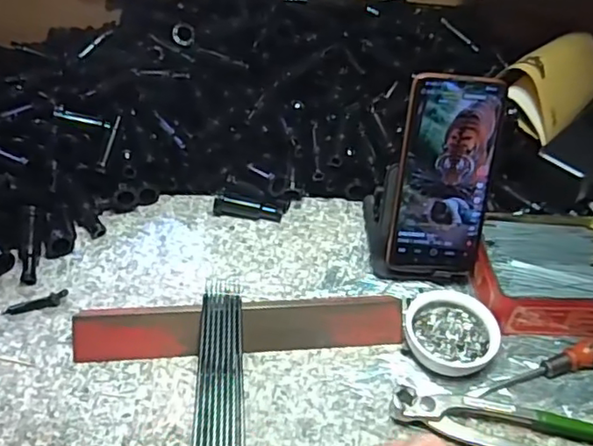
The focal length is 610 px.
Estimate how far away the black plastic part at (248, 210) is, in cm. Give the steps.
Edges: (213, 204), (283, 213)
True span ≈ 6.9 cm
Apparent span = √((283 − 213)² + (213 − 204)²) = 71 px
Depth = focal length × true span ÷ apparent span = 610 × 6.9 ÷ 71 = 59.3 cm
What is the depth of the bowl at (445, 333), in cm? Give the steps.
Edges: (403, 333), (501, 333)
True span ≈ 7.9 cm
Apparent span = 501 − 403 = 98 px
Depth = focal length × true span ÷ apparent span = 610 × 7.9 ÷ 98 = 49.2 cm
